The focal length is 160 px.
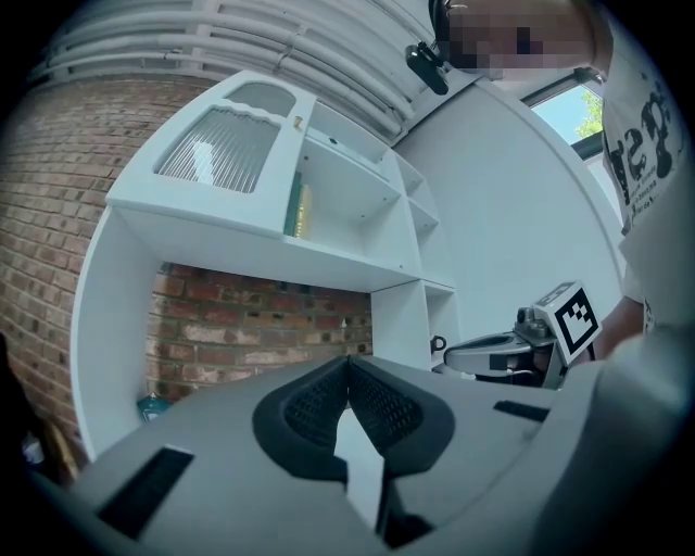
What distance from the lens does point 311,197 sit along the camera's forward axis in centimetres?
44.7

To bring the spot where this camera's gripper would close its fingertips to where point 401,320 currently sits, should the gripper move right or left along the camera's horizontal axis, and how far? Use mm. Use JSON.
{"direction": "right", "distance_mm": 172}

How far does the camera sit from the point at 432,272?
74.0 centimetres

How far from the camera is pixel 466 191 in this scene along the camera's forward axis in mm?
846

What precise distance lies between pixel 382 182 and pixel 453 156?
93.4 cm

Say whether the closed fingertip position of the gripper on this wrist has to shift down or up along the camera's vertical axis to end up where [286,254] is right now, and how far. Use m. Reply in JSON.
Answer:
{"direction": "up", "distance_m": 0.096}

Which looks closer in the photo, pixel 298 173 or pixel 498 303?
pixel 298 173

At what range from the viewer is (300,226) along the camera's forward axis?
391 millimetres

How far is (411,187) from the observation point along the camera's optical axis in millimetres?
898

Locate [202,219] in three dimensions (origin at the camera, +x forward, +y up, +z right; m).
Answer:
(0.193, 0.084, -0.216)

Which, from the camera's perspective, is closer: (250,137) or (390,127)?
(250,137)

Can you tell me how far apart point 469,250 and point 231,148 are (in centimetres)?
109.3

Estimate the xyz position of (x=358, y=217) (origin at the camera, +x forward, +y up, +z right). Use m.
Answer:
(0.723, 0.264, 0.055)

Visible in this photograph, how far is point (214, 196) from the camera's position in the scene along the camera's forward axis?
19.8 centimetres

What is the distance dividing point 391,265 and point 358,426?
561mm

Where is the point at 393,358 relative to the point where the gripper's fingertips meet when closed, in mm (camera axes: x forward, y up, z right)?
(403, -230, 151)

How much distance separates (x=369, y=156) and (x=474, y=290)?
0.885 meters

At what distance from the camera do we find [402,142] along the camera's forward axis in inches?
53.36

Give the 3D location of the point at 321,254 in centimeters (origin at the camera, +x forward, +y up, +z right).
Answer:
(32.2, 4.2, -4.9)

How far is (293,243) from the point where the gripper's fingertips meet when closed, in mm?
226

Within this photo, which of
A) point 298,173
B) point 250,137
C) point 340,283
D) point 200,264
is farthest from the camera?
point 340,283

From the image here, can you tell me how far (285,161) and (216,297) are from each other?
16.99 inches

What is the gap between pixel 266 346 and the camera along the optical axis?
1.568ft

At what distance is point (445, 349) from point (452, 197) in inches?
36.84

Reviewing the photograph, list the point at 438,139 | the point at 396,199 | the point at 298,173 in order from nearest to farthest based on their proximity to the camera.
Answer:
the point at 298,173 < the point at 396,199 < the point at 438,139

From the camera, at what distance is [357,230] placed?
2.491 ft

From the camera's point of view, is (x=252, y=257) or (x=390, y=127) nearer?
(x=252, y=257)
